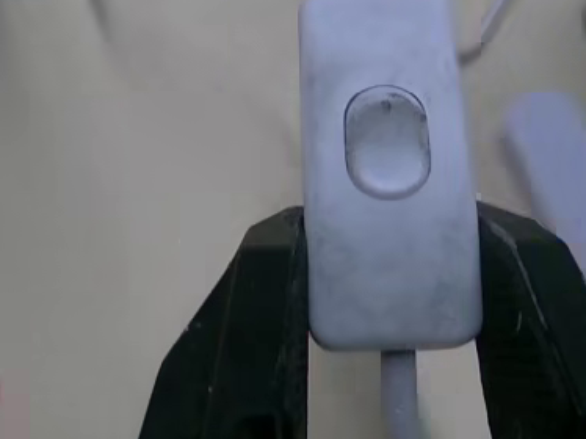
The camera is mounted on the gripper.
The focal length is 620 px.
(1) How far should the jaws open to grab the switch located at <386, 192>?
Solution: 12 mm.
